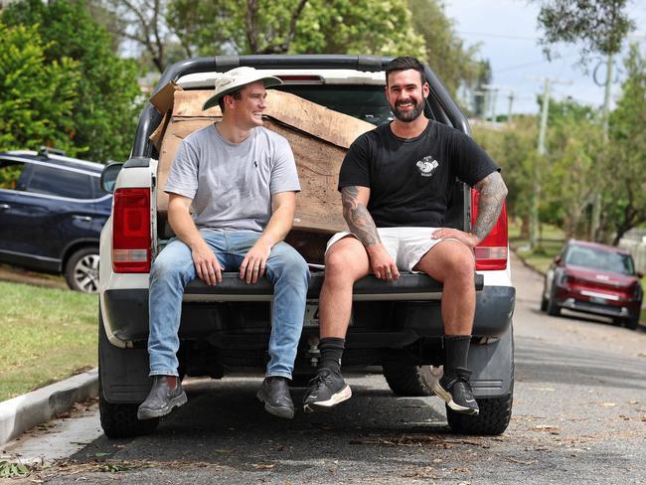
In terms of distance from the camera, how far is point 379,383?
33.5 ft

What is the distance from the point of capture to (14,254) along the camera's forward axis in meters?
17.8

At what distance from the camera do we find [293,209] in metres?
6.12

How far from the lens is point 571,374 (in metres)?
11.7

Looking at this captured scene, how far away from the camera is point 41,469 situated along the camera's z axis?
227 inches

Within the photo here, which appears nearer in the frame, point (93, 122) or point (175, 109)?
point (175, 109)

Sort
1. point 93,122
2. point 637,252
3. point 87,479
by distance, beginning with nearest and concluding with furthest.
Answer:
point 87,479
point 93,122
point 637,252

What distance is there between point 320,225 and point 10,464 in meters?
1.96

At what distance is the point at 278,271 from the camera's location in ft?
18.9

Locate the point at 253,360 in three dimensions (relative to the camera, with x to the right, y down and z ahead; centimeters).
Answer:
(-35, 60, 629)

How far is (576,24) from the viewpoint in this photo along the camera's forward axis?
62.4ft

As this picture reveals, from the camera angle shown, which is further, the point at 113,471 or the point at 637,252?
the point at 637,252

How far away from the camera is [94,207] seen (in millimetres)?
17641

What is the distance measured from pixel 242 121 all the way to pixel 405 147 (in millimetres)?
830

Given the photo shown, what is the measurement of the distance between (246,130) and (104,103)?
18053 mm

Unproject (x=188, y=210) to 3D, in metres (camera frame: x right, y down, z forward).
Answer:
(-0.66, -0.16, 6.06)

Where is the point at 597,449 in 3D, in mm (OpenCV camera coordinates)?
(1393, 1050, 6285)

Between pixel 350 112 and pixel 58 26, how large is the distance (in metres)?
17.0

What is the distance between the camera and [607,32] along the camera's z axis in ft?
62.0

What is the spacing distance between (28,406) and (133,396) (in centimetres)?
128

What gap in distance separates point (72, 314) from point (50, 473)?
27.1 ft

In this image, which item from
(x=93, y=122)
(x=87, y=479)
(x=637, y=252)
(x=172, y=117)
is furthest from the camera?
(x=637, y=252)

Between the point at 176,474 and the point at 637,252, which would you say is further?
the point at 637,252
